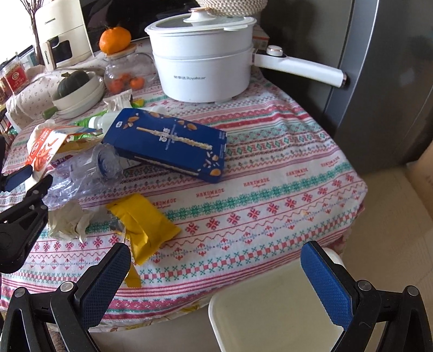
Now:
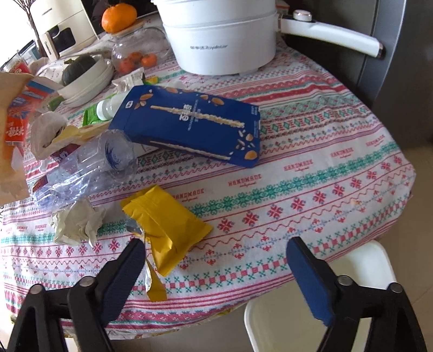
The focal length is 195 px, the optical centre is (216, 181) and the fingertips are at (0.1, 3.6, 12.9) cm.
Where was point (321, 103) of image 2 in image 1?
[283, 129]
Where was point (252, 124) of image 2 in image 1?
[218, 147]
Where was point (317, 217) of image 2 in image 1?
[270, 224]
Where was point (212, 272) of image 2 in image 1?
[180, 266]
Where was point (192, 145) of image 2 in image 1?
[167, 162]
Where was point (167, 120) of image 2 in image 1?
[149, 140]
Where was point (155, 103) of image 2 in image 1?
[140, 125]
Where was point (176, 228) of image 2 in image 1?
[152, 227]
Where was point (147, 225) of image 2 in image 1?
[128, 223]
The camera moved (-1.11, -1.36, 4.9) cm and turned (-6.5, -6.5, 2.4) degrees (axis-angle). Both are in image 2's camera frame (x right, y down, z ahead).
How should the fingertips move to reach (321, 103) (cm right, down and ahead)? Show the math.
In image 1: (283, 129)
Lens distortion: too large to triangulate
Estimated depth: about 25.8 cm
Right of the camera: about 16.5 cm
Down from the camera: about -12.4 cm
Offset = (right, down, depth) - fingertips = (16.5, -12.4, 25.8) - (0.1, 3.6, 12.9) = (16.4, -16.0, 12.9) cm
Between the fingers? no
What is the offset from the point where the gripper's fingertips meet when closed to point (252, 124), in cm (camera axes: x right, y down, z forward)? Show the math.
In image 1: (218, 147)
Lens distortion: too large to triangulate
Estimated depth: about 22.9 cm
Right of the camera: about 4.3 cm
Down from the camera: about -7.0 cm
Offset = (right, down, depth) - fingertips = (4.3, -7.0, 22.9) - (0.1, 3.6, 12.9) = (4.2, -10.6, 10.0) cm
Between the fingers? no
